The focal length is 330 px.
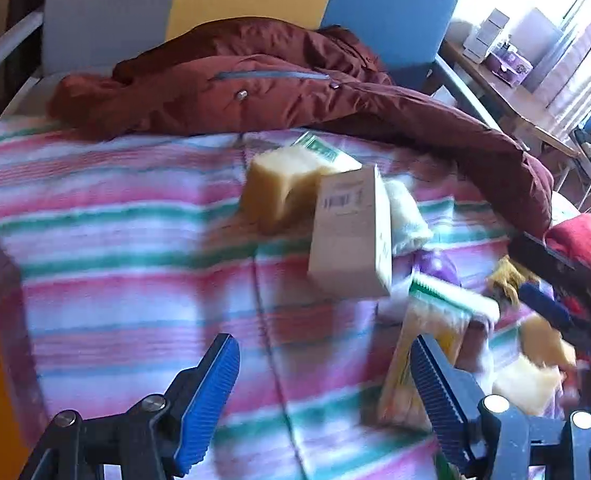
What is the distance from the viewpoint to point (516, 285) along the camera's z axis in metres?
0.302

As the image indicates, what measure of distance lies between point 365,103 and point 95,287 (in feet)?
1.128

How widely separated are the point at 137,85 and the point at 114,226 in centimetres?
12.8

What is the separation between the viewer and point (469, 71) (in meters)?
0.876

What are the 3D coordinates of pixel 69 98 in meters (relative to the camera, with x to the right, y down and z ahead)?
(-0.233, -0.144, 0.249)

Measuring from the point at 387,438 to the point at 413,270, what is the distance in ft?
0.514

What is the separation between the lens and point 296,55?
41.8 cm

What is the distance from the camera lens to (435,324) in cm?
21.3

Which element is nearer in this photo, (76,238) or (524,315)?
(76,238)

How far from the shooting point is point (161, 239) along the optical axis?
251 mm

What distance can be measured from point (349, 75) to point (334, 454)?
476 mm

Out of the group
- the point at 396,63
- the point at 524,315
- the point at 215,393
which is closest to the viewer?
the point at 215,393

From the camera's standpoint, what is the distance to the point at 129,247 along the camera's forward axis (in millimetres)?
236

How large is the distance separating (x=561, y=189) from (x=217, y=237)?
2.117 meters

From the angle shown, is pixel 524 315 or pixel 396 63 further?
pixel 396 63

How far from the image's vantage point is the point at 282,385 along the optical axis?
21.1cm

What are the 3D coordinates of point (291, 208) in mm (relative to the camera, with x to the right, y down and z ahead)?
(-4, -26, 264)

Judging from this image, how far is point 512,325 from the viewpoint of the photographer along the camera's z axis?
1.026 feet

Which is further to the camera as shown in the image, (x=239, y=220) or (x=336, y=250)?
(x=239, y=220)

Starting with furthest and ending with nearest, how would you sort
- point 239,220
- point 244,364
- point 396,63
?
1. point 396,63
2. point 239,220
3. point 244,364

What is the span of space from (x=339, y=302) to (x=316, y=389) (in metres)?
0.076

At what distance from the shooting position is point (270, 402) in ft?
0.661

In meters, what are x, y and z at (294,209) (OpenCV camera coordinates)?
(-0.001, -0.025, 0.269)
